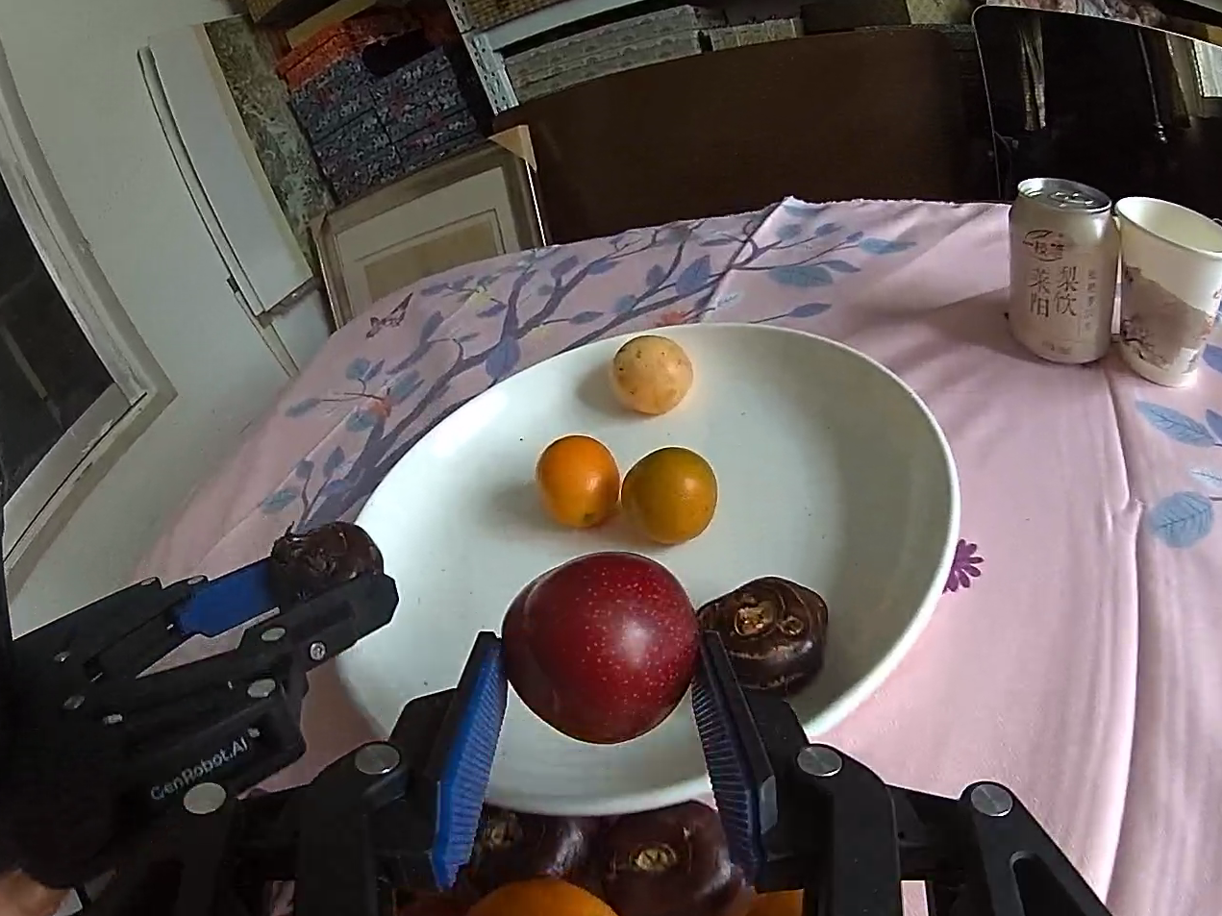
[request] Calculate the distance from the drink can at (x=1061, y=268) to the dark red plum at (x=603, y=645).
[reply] 283 mm
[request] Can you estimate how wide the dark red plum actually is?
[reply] 39 mm
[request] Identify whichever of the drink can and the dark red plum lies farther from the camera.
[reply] the drink can
